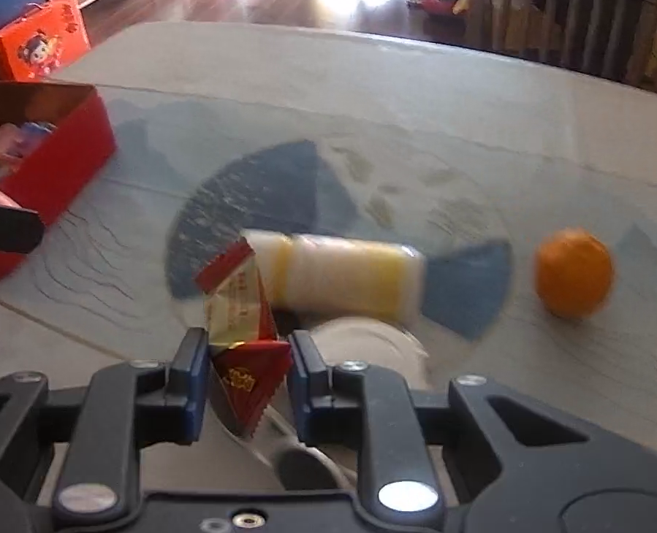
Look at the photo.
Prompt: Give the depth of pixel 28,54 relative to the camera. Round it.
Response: 1.94 m

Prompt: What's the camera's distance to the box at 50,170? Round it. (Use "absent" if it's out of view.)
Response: 0.38 m

